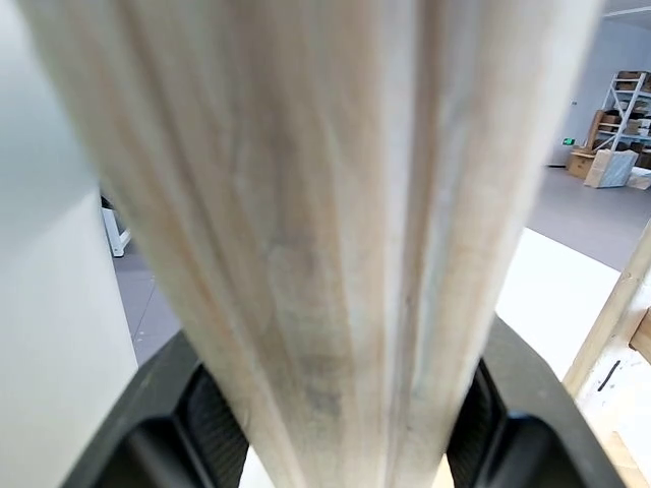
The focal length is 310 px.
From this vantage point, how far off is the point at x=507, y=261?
49 mm.

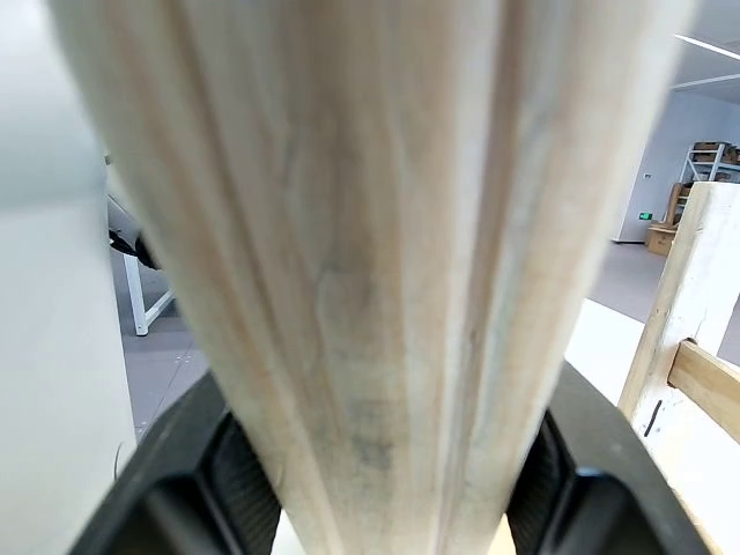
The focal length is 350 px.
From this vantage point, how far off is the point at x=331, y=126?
36 mm.

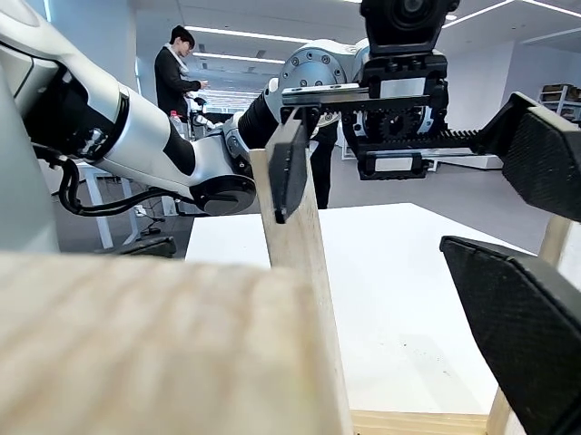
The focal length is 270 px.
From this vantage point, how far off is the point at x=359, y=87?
141 mm.

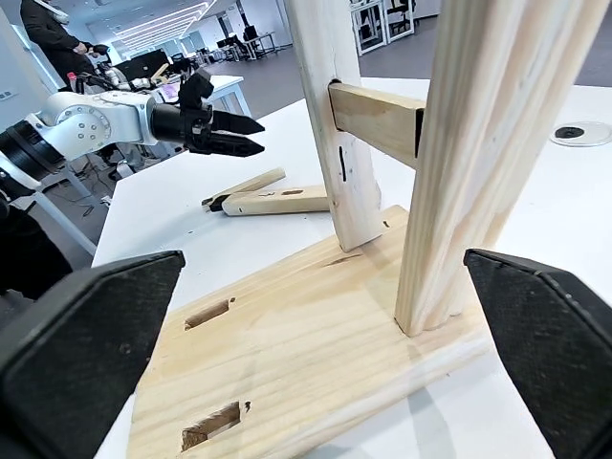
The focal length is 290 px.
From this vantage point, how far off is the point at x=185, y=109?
387 mm.

